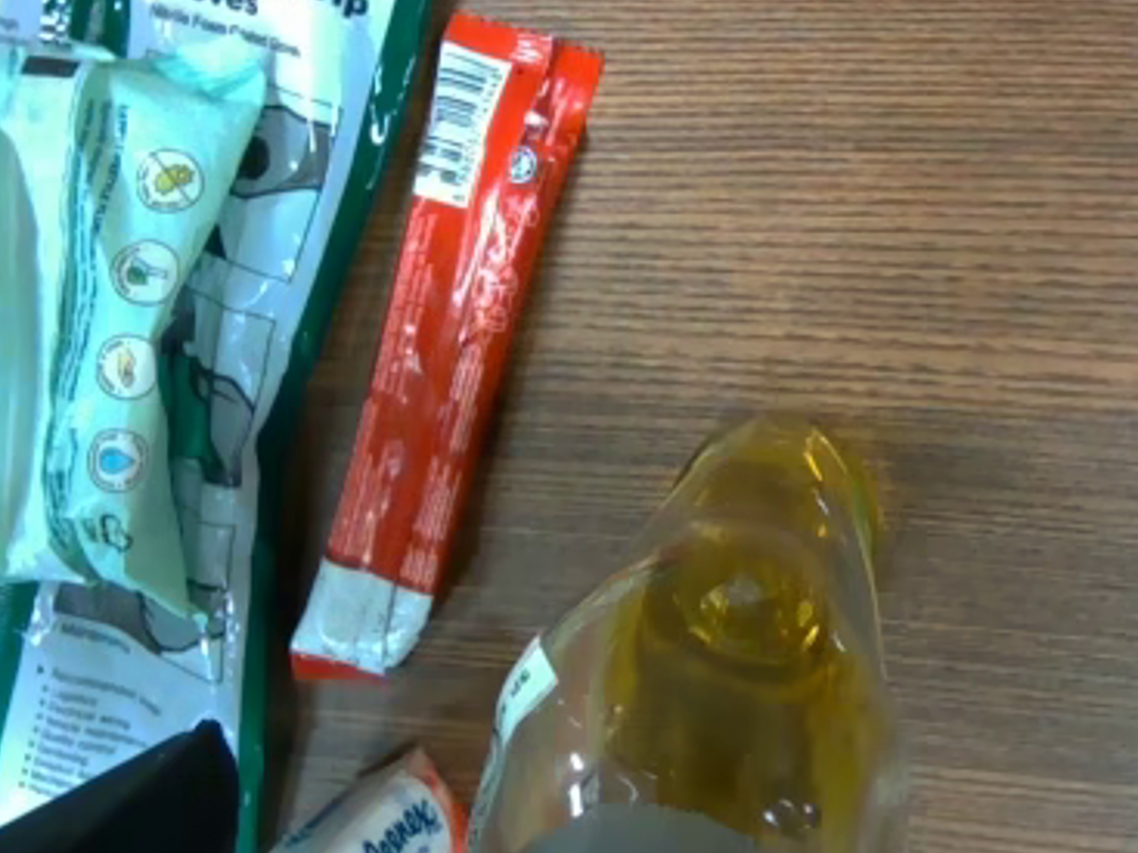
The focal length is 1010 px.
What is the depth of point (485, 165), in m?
0.21
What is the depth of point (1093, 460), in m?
0.21
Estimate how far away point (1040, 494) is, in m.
0.21
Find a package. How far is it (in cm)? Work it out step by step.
Location: (519, 79)
Edges: (337, 674), (529, 32)
Span in the image = sqrt((529 - 337)^2 + (674 - 32)^2) = 670 px
Actual span ≈ 14.8 cm
Depth = focal length * actual span / span in the image = 1010 * 14.8 / 670 = 22.3 cm
